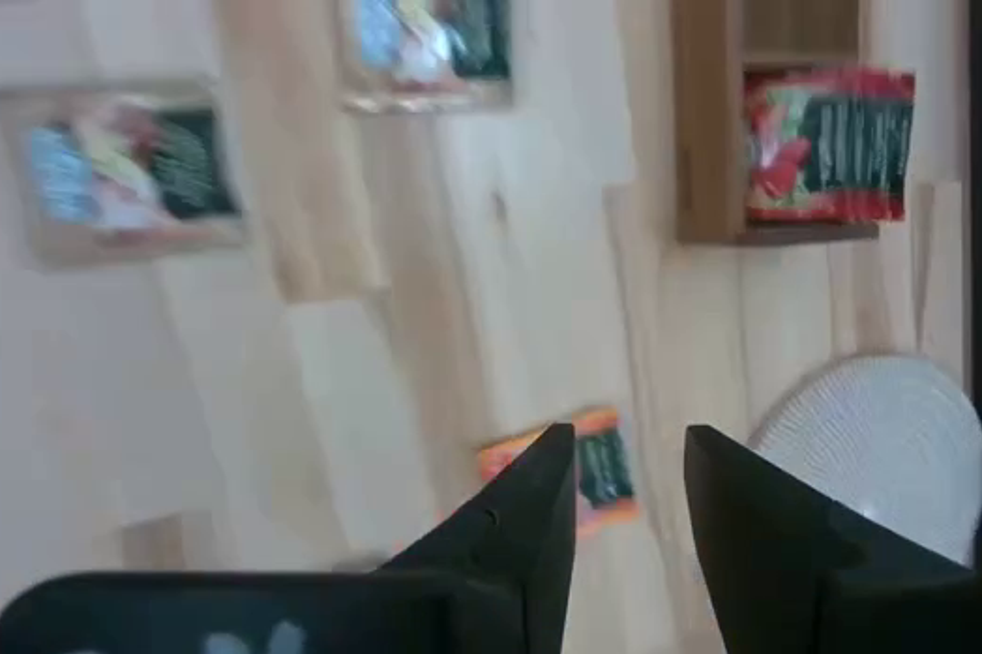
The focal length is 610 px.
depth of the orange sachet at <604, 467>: 0.328 m
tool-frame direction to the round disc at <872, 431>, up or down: down
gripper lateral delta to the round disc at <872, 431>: right: 0.176 m
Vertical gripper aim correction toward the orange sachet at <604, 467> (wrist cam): down
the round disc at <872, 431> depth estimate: 0.379 m
